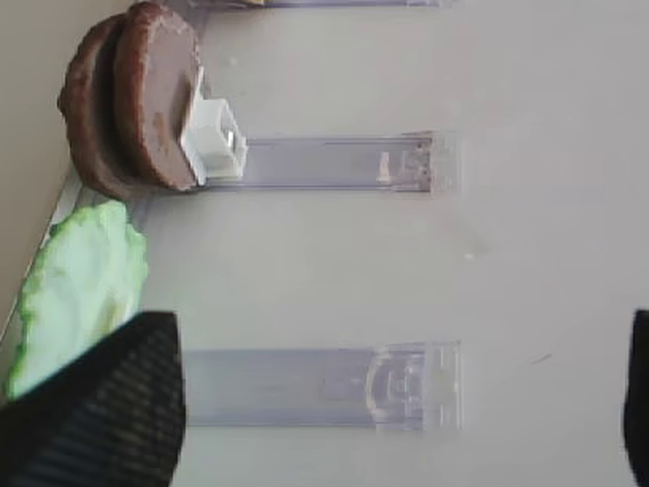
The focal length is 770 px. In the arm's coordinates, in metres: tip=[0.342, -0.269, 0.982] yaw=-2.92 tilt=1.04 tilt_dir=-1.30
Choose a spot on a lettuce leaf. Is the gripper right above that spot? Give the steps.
Lettuce leaf: pixel (81, 289)
Spot straight below the gripper: below the image
Error right in the image ≈ -0.127 m
Error up in the image ≈ 0.092 m
Image right, in the arm's axes = (cos(yaw), sin(yaw)) = (cos(-2.92), sin(-2.92)) = (-0.976, -0.220)
Image up, in the arm's axes = (-sin(yaw), cos(yaw)) = (0.220, -0.976)
Move = error right · image right + error up · image up = -0.127 · (-0.976, -0.220) + 0.092 · (0.220, -0.976) = (0.144, -0.062) m
New position = tip + move = (0.342, -0.269) + (0.144, -0.062) = (0.486, -0.331) m
Length of the move = √(0.144² + (-0.062)²) = 0.157 m
Lined up (within 0.02 m)? 0.157 ≥ 0.02, so no
